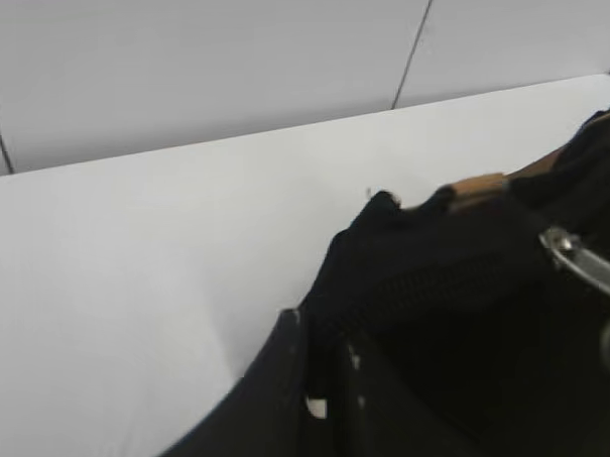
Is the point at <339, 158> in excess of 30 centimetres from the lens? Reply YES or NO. YES
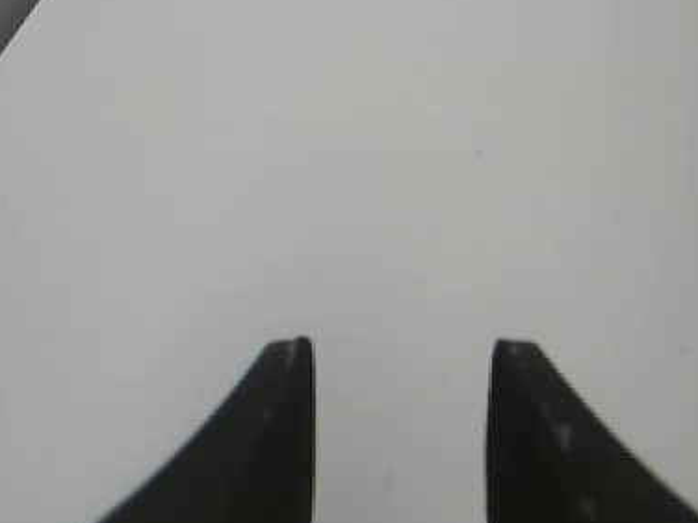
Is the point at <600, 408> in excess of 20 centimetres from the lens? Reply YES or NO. YES
